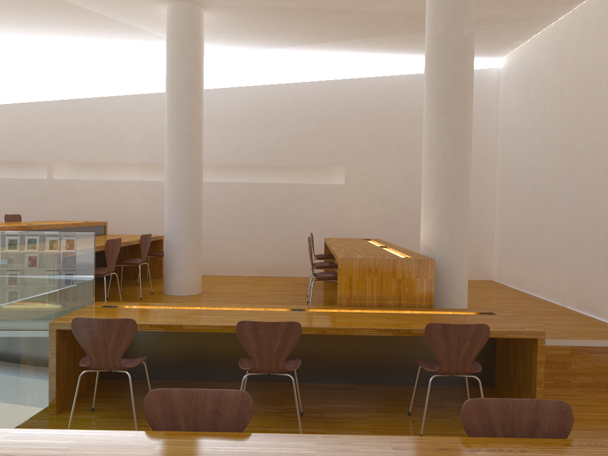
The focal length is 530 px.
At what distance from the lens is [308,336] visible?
4104mm

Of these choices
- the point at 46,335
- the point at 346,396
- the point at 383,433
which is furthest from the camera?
the point at 346,396

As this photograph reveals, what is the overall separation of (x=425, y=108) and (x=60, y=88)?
5.77 meters

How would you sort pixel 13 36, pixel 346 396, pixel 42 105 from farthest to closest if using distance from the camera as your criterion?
1. pixel 42 105
2. pixel 13 36
3. pixel 346 396

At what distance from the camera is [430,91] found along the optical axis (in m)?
4.62

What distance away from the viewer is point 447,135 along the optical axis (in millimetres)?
4533

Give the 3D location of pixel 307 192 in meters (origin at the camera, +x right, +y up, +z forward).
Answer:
(0.05, 0.53, 7.77)

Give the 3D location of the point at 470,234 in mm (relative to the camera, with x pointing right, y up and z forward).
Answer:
(2462, -101, 7783)

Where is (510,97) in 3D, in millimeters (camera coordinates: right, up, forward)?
(2851, 1804, 7254)

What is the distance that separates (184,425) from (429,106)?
3616 mm

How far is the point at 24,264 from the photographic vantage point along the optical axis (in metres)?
4.09

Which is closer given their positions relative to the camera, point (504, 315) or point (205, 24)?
point (504, 315)

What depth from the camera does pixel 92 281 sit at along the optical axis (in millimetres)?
4107

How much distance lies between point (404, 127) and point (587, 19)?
2875 mm

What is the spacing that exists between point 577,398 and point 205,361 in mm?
2808

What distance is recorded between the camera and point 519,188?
6911mm

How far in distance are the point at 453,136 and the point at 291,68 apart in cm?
396

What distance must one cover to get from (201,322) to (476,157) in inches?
221

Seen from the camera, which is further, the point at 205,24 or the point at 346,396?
the point at 205,24

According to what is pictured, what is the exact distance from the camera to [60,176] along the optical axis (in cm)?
800

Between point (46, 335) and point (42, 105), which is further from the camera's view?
point (42, 105)

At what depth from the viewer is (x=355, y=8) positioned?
582 centimetres

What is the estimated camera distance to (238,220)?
779 cm
